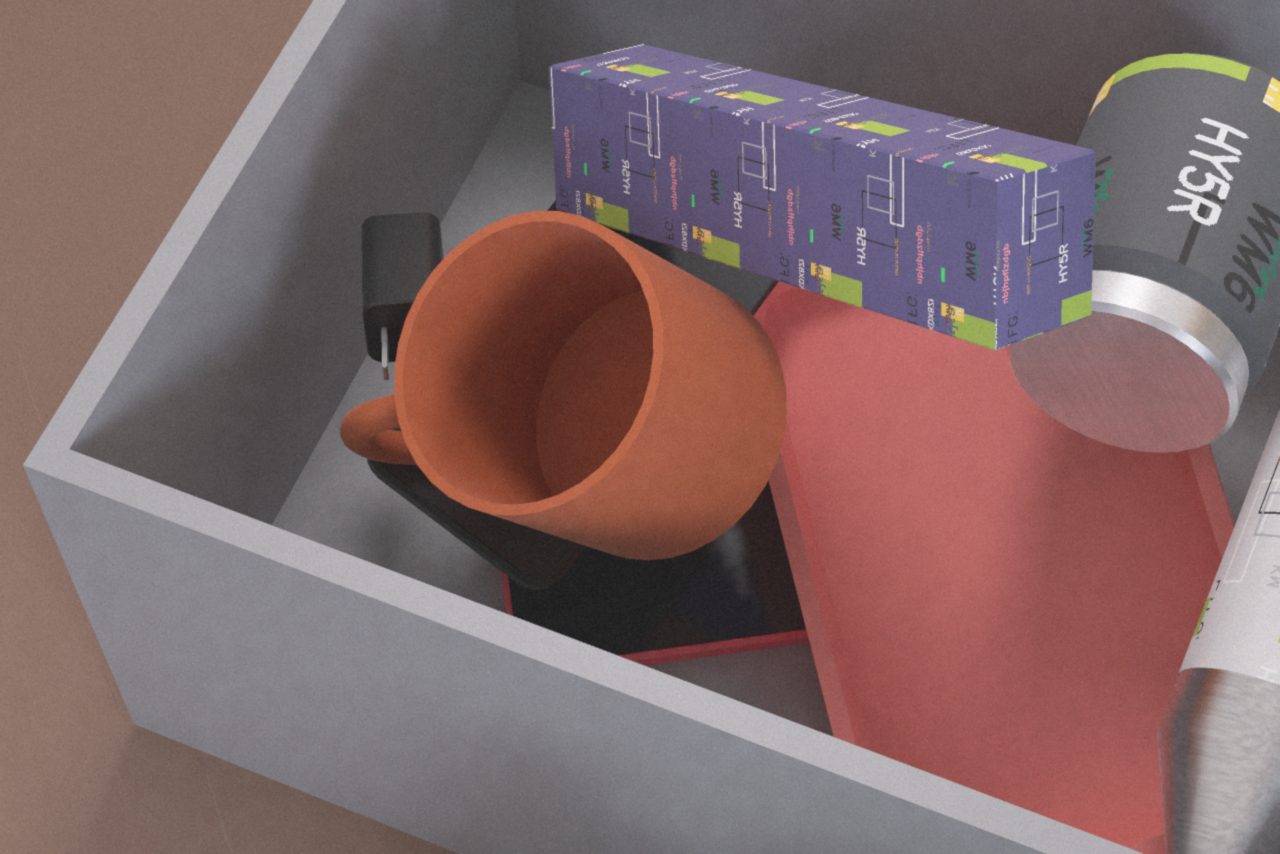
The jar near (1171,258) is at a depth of 717 millimetres.
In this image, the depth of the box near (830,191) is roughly 707 millimetres.
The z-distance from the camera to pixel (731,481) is 737 millimetres.
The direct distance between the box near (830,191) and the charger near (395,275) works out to 150 millimetres.
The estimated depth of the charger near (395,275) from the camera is 784 millimetres.
